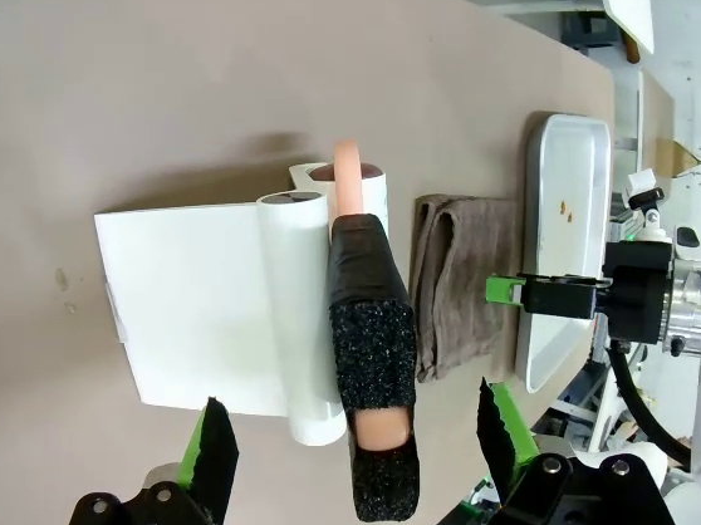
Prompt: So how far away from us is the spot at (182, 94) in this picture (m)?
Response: ~0.207 metres.

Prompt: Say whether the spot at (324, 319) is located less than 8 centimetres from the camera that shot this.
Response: No.

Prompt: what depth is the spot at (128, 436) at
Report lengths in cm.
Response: ~21.6 centimetres.

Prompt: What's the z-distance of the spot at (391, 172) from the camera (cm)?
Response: ~32.6 centimetres.

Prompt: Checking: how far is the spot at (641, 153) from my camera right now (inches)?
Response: ~60.6 inches.

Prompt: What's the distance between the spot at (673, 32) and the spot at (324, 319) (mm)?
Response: ~4138 millimetres.

